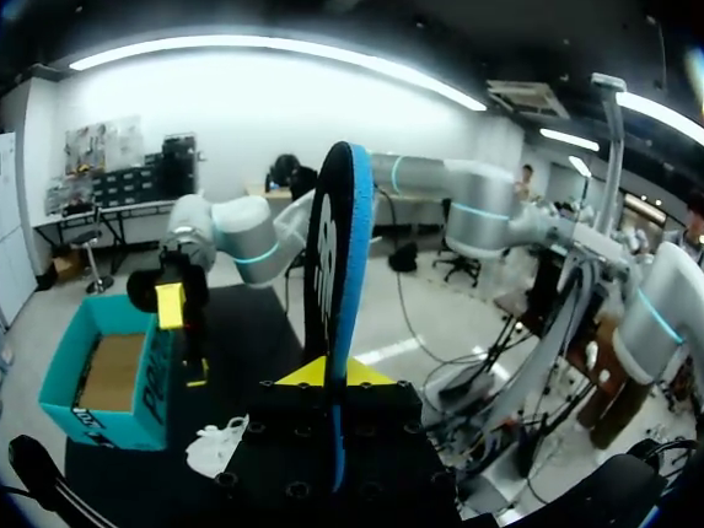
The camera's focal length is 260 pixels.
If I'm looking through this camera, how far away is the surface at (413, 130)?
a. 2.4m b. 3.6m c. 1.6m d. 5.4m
b.
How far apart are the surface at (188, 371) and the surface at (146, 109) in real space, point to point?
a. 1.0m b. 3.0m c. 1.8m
b.
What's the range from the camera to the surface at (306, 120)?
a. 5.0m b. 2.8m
b.
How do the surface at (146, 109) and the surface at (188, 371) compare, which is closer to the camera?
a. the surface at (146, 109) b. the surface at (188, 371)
b.
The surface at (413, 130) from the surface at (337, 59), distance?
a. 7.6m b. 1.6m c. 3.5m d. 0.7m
b.
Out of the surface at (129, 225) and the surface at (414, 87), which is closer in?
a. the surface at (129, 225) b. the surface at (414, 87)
a.
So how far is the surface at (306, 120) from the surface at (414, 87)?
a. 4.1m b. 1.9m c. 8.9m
b.
